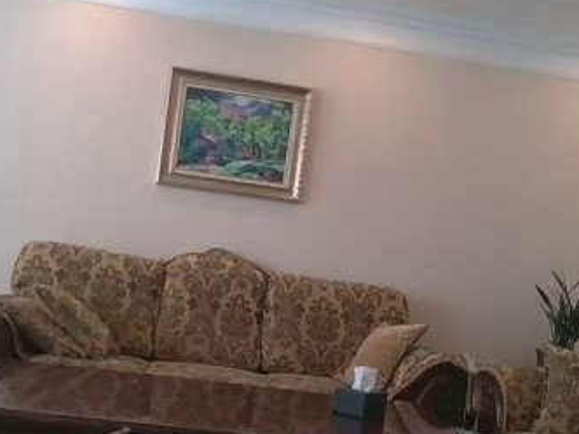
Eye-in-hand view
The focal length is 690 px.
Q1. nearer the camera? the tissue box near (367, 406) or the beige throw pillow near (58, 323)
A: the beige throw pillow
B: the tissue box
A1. B

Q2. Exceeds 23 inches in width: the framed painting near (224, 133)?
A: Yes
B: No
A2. A

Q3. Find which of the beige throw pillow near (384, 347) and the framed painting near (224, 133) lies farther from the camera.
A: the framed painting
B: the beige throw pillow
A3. A

